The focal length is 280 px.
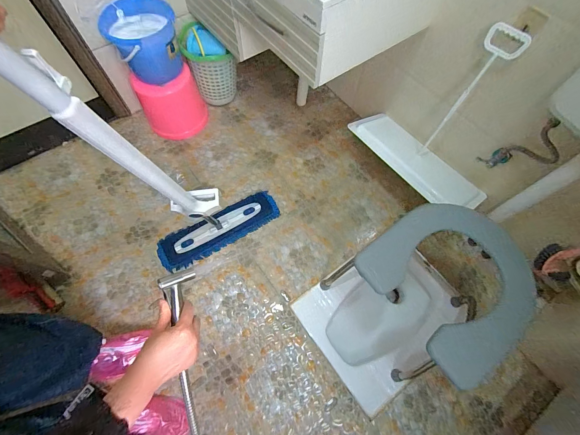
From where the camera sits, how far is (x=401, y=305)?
113.9 centimetres

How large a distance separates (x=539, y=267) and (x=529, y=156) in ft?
1.165

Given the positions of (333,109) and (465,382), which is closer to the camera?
(465,382)

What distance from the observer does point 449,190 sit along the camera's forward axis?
102.4 centimetres

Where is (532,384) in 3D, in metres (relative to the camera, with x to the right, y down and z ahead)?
(0.715, 0.493, 0.818)

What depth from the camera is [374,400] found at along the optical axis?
87.6cm

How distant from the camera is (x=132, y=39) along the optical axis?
101.7cm

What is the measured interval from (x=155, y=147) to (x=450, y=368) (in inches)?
52.49

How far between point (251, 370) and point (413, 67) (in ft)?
4.001

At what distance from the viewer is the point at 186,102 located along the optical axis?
121.6 centimetres

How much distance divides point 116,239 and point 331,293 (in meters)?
0.889

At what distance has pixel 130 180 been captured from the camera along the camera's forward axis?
1163 millimetres

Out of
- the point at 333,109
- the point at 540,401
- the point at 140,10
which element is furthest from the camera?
the point at 333,109

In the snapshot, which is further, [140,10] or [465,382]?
[140,10]

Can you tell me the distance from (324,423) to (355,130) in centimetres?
107.3

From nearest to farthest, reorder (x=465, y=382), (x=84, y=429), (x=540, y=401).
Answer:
(x=84, y=429)
(x=465, y=382)
(x=540, y=401)

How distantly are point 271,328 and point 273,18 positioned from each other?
1.137m

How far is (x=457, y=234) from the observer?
1112 millimetres

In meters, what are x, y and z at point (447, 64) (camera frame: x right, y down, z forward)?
(0.537, -0.521, 0.944)

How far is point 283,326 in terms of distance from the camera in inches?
38.78

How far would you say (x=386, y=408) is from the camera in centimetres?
88.4

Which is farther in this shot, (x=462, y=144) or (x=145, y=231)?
(x=145, y=231)

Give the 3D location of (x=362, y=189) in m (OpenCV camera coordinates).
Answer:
(0.317, -0.122, 1.213)
